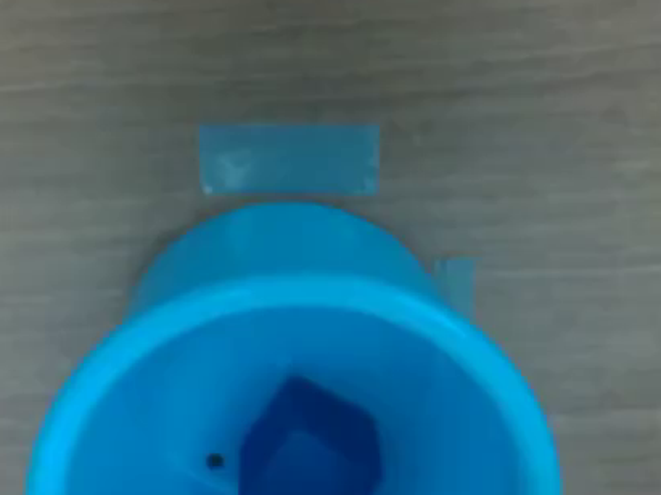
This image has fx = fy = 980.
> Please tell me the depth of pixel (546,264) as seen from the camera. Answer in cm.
25.3 centimeters
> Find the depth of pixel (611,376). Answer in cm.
26.6 centimeters
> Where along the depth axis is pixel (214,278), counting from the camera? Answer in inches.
7.1 inches
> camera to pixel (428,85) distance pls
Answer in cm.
23.5 centimeters
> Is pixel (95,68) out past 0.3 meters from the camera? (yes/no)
no
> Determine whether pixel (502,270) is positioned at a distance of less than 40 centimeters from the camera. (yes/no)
yes
